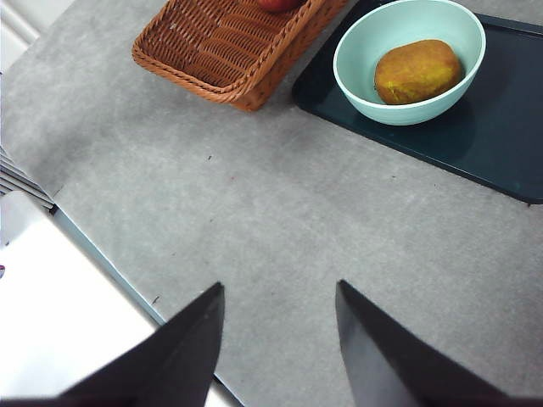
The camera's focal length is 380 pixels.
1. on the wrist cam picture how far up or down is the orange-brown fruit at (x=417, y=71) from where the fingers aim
0.058m up
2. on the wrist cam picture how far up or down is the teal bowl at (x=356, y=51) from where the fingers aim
0.074m up
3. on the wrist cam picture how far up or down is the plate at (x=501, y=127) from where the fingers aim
0.014m up
